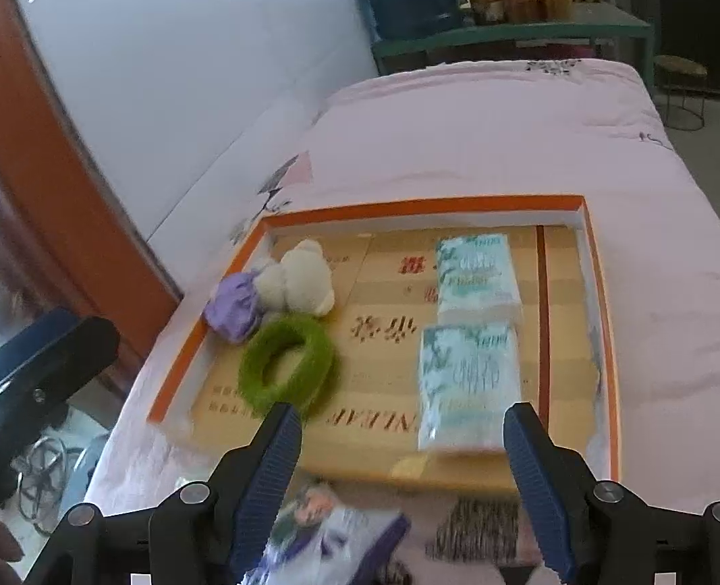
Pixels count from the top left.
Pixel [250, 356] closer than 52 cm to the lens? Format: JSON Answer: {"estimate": true}
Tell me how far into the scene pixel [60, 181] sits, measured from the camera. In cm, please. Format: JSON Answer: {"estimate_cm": 28.7}
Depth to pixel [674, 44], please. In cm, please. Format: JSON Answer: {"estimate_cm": 130.2}
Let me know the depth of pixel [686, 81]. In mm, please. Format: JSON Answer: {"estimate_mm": 1218}
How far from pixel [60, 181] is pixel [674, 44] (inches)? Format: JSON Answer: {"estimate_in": 90.6}
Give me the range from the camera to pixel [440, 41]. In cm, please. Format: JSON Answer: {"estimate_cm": 98.8}
